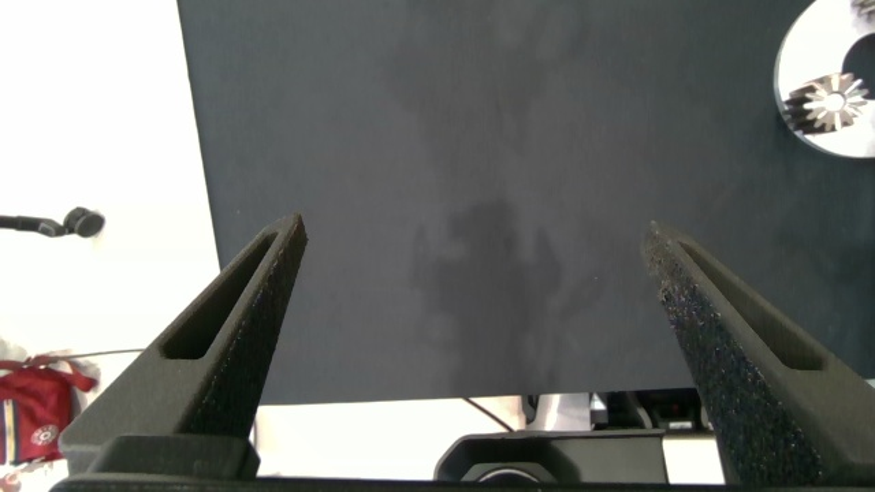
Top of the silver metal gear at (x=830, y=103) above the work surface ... 30 mm
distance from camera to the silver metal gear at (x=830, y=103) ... 337 mm
